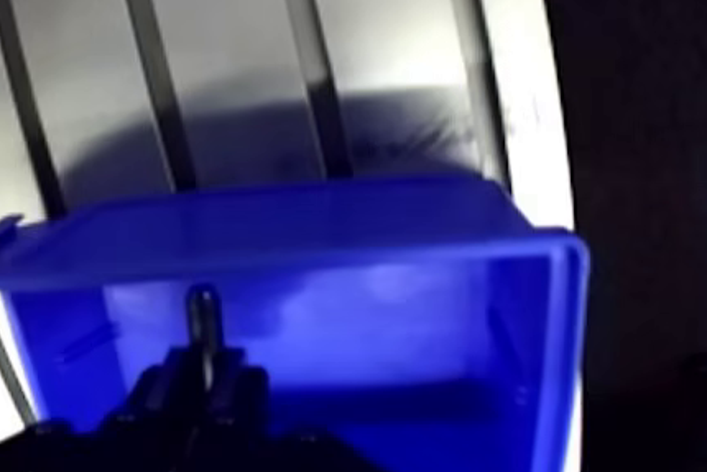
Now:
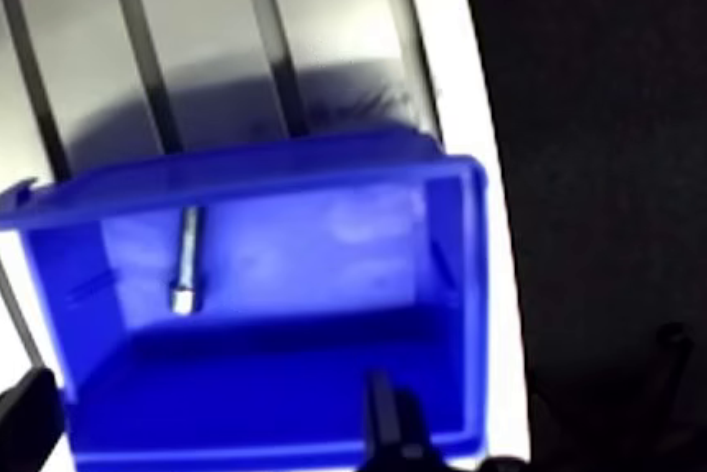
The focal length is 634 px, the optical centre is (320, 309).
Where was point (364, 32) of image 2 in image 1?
[423, 53]
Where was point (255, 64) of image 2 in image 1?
[289, 86]
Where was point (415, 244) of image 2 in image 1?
[475, 314]
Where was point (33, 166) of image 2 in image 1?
[22, 196]
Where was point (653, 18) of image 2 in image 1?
[692, 39]
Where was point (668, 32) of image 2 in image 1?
[706, 53]
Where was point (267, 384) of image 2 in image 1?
hidden
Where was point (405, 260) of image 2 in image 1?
[461, 330]
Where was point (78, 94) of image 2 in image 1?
[75, 115]
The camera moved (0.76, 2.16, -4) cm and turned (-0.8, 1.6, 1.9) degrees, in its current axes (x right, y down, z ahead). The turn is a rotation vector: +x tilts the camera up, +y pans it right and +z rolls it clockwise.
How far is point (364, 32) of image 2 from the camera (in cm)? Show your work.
In image 1: (423, 53)
Lens distortion: too large to triangulate
Estimated depth: about 21.9 cm
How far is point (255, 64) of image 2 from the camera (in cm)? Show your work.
In image 1: (289, 86)
Lens distortion: too large to triangulate
Estimated depth: about 22.6 cm
